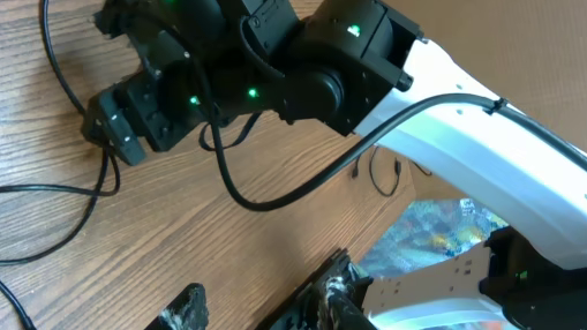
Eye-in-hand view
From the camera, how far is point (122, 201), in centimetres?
~41.3cm
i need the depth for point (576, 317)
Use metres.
~0.284m
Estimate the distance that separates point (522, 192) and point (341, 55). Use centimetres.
~14.9cm
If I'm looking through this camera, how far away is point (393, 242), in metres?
~1.142m
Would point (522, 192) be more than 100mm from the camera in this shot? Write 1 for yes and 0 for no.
1
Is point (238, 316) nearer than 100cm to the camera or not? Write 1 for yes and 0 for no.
1
